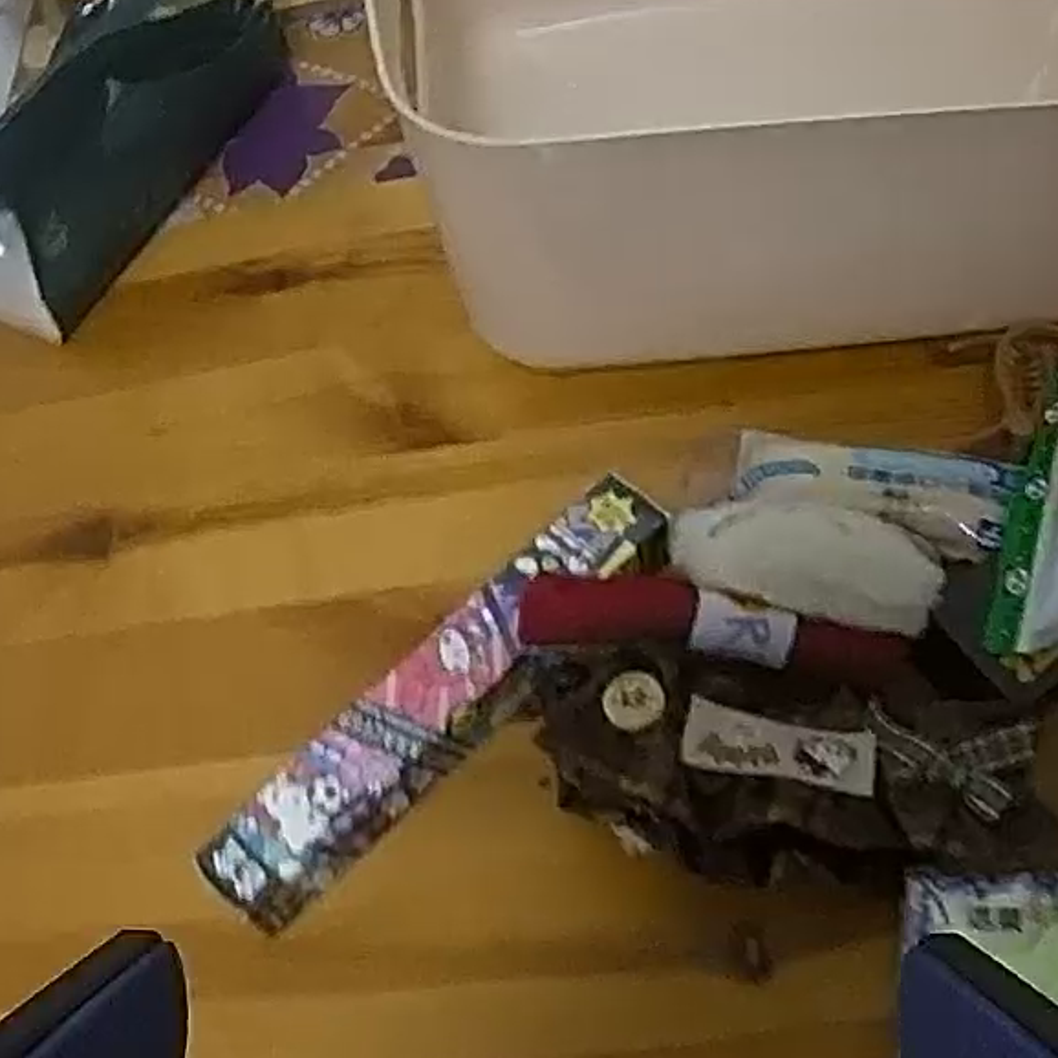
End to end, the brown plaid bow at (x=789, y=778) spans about 13.2 centimeters.
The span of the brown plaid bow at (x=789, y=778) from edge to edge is 5.0 centimeters.
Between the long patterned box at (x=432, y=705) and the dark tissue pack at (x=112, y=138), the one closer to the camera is the long patterned box.
